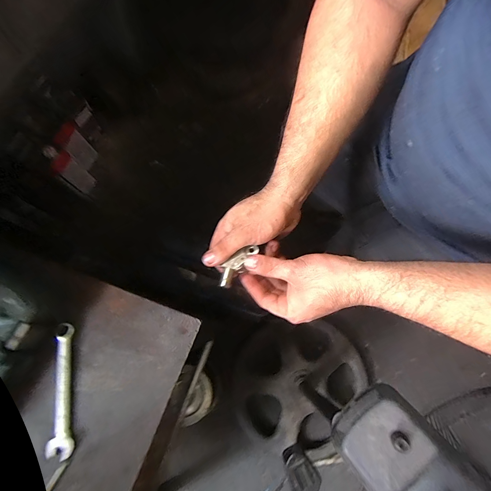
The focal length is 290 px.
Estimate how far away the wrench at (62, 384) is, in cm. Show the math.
Edges: (71, 324), (58, 460)
True size parallel to the image plane ~ 16.1 cm
Apparent size = sqrt((71 - 58)**2 + (460 - 324)**2) = 137 px
Depth = focal length * true size / apparent size = 290 * 16.1 / 137 = 34.1 cm
